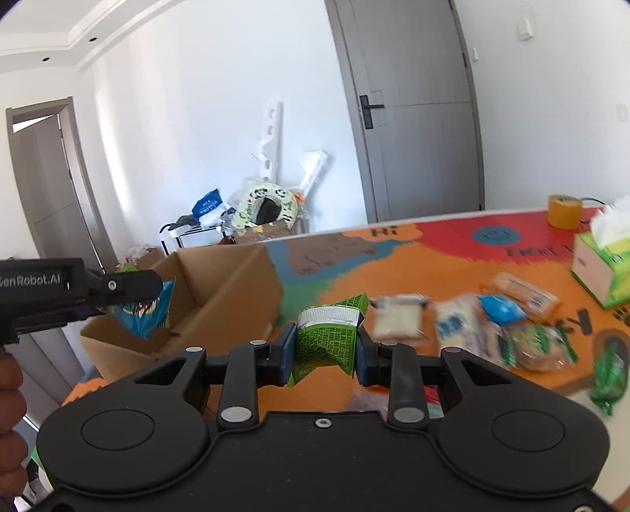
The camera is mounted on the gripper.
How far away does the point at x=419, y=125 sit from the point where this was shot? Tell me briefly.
About 1.69 m from the camera.
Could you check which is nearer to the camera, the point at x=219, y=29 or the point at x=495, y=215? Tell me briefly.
The point at x=495, y=215, it seems.
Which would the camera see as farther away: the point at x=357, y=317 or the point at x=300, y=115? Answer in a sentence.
It's the point at x=300, y=115.
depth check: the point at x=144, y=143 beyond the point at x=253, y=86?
Yes.
